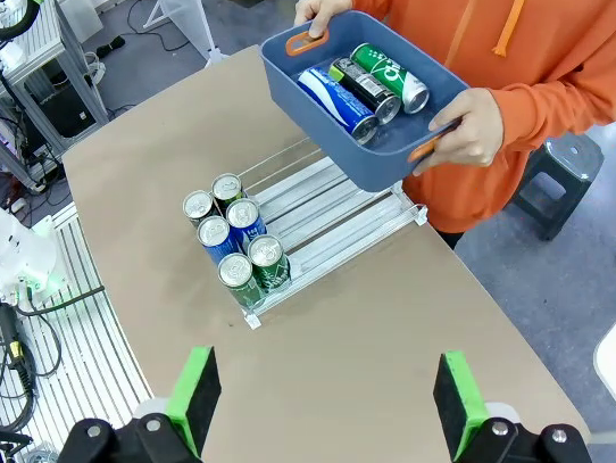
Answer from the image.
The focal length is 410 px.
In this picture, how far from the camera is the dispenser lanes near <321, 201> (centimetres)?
78.5 centimetres
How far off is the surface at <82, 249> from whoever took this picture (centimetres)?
93.5 centimetres
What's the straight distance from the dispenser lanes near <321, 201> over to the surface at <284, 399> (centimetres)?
37.2 centimetres
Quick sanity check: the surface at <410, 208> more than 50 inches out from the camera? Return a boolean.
false
